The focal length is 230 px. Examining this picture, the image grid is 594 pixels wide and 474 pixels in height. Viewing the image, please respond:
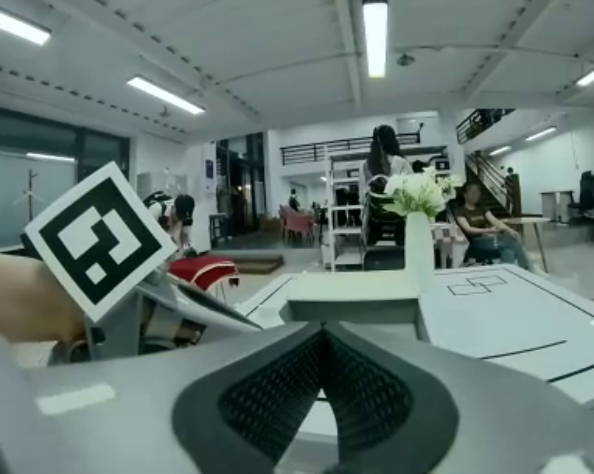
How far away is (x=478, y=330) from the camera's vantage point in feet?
1.105

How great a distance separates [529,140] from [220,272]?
17.861 feet

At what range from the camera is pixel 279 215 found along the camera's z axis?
4.429 metres

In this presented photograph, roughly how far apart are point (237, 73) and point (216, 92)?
45.9 centimetres

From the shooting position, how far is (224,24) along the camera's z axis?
5.712 feet

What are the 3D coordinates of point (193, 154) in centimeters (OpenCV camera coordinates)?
(-224.6, -171.3, 467.7)

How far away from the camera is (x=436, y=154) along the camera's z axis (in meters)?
3.213

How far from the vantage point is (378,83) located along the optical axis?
115.77 inches

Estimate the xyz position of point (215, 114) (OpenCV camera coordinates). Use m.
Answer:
(-1.509, -2.159, 3.793)

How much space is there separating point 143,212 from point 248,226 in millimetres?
4651

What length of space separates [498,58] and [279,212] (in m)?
4.218

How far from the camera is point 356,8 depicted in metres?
1.552

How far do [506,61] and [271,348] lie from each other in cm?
375.7

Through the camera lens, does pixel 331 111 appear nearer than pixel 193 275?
No

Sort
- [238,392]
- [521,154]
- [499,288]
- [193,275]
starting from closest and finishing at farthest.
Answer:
[238,392], [499,288], [193,275], [521,154]

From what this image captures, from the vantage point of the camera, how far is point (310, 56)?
2.369 meters

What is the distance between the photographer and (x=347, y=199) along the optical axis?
3.545 metres

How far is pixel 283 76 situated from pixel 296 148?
1.488 m

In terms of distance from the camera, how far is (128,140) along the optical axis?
3893mm

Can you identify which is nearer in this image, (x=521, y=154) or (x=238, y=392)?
(x=238, y=392)

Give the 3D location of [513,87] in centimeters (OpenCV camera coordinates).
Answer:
(344.5, -231.7, 236.7)

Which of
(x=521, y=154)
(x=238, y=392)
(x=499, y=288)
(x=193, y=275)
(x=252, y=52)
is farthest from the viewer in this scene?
(x=521, y=154)

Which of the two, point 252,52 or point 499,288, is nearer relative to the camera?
point 499,288
